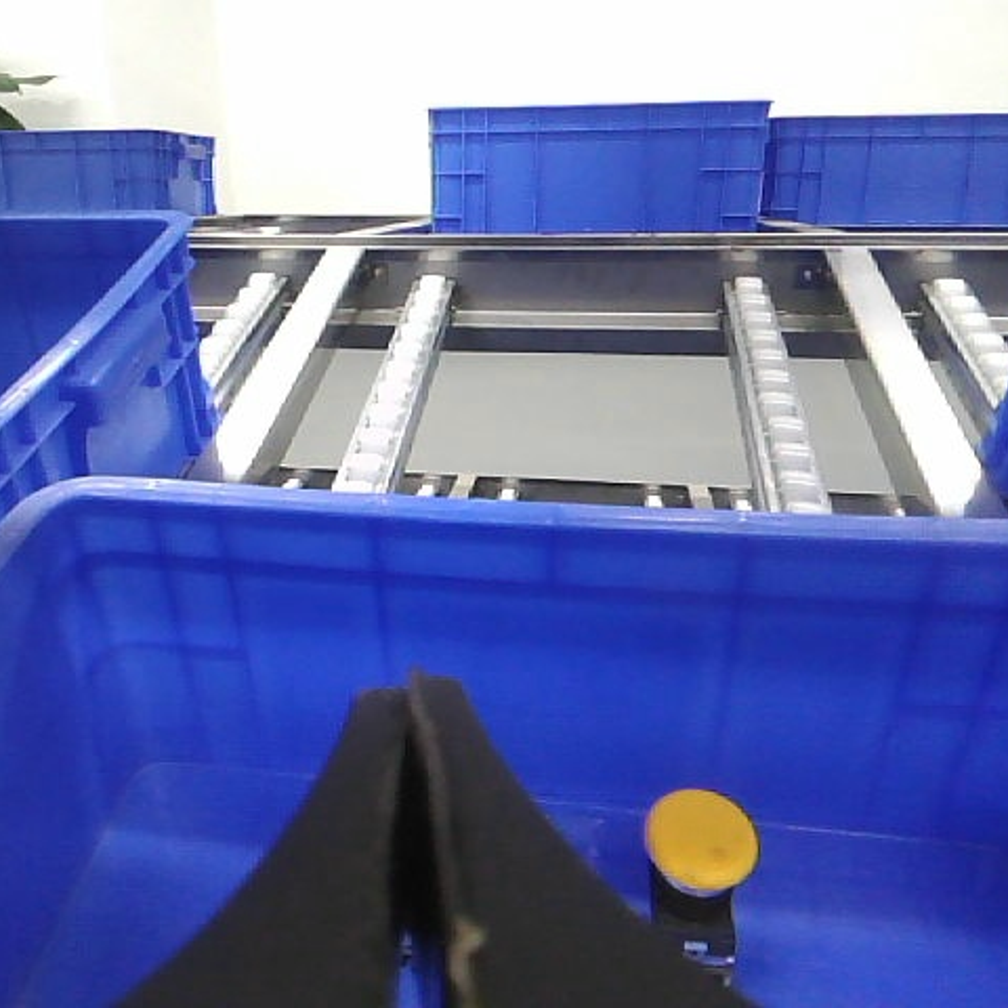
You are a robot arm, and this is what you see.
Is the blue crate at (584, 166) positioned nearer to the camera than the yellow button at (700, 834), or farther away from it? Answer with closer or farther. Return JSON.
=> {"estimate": "farther"}
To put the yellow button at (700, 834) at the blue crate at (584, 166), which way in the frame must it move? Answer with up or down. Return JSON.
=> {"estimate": "up"}
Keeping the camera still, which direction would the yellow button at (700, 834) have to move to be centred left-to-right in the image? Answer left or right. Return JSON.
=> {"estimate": "left"}
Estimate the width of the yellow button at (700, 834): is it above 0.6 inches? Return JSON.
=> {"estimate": true}
